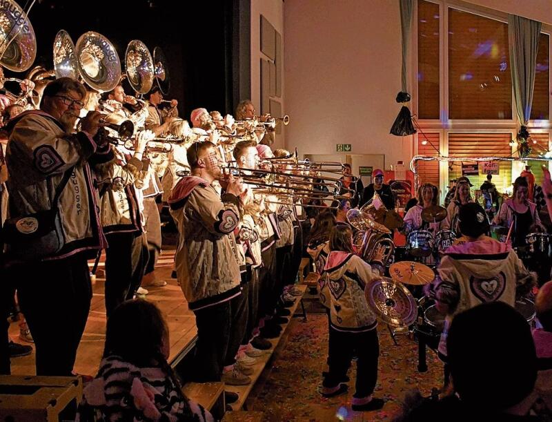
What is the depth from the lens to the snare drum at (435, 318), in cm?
437.7
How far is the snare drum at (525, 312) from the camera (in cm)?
382.0
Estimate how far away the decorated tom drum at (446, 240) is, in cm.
630.9
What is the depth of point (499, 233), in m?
7.297
